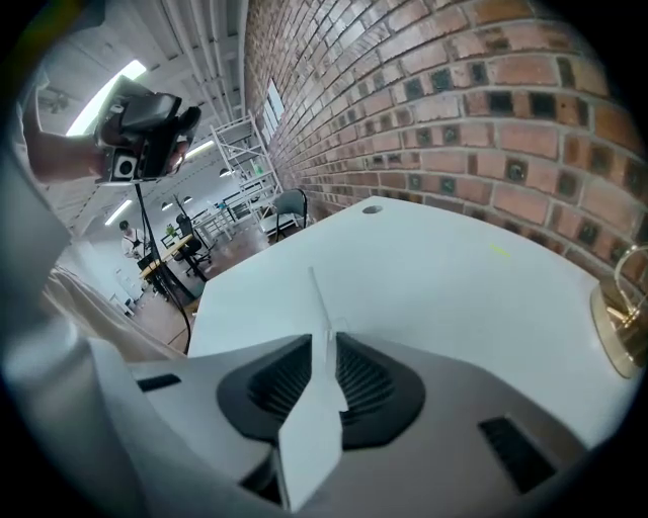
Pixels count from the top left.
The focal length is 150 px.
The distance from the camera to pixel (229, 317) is 9.7 inches.
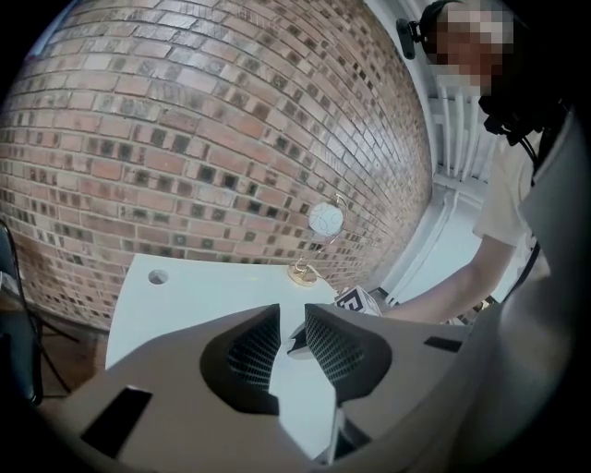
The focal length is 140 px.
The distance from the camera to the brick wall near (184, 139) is 11.3 inches.
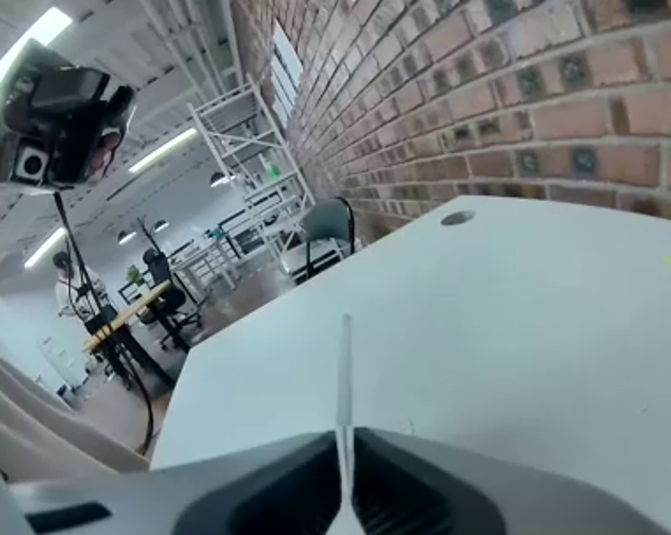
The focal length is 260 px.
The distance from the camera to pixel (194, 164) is 169.5 inches.
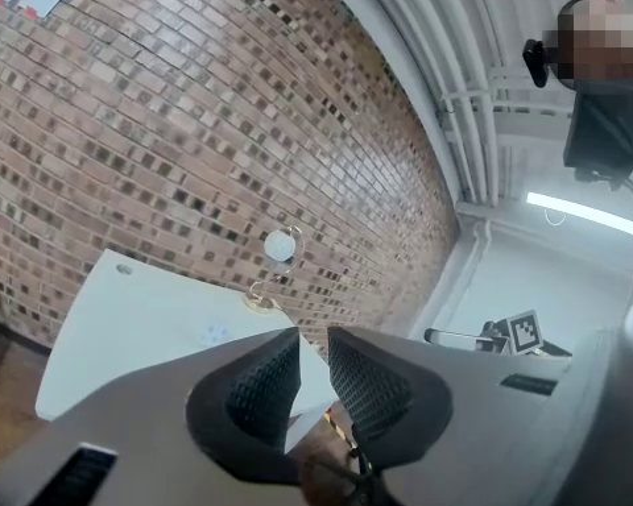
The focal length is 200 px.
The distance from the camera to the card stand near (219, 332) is 23.5 inches.
